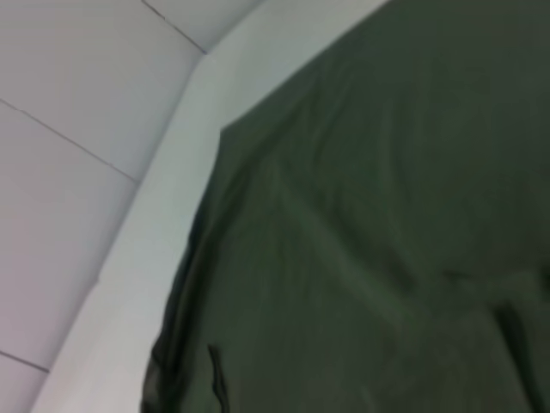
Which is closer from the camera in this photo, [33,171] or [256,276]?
[256,276]

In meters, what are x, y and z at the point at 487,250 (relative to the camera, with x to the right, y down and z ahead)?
(0.122, 0.025, 0.309)

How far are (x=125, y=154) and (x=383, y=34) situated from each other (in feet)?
2.146

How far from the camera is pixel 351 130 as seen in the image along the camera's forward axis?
0.513 m

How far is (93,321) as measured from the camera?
2.690 ft

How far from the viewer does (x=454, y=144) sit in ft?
1.265

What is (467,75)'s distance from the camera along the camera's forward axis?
1.375ft

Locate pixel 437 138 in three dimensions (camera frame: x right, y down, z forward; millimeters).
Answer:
(122, -55, 405)

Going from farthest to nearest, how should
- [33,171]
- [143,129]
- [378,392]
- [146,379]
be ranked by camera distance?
[143,129] → [33,171] → [146,379] → [378,392]

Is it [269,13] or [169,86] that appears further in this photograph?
[169,86]

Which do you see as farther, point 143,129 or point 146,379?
point 143,129

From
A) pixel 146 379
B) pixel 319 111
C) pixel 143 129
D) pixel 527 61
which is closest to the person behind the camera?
pixel 527 61

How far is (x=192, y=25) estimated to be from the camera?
1.179 m

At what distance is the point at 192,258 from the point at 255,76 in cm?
36.9

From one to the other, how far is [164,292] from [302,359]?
0.326 metres

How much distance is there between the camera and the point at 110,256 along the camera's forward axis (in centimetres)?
94.3

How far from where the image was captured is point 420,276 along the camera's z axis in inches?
13.27

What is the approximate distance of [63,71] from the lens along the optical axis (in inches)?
39.85

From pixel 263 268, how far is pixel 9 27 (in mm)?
774

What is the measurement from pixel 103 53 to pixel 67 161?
25.1cm

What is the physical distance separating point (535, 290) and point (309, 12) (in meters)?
0.646

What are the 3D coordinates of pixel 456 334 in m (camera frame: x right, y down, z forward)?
(0.099, 0.070, 0.293)

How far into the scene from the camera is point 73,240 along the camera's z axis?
3.121ft
